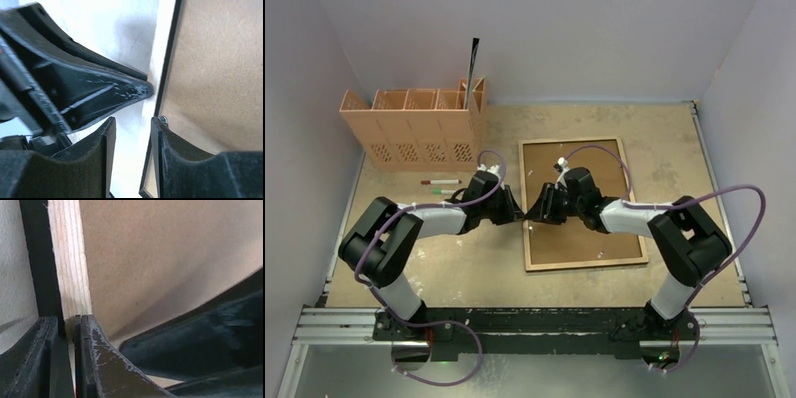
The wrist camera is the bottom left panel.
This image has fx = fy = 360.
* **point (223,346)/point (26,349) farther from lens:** point (223,346)
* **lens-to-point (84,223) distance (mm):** 149
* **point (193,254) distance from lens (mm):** 212
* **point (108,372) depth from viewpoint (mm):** 87
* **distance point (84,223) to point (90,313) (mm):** 38
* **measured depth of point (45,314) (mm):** 155
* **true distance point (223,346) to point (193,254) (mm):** 65
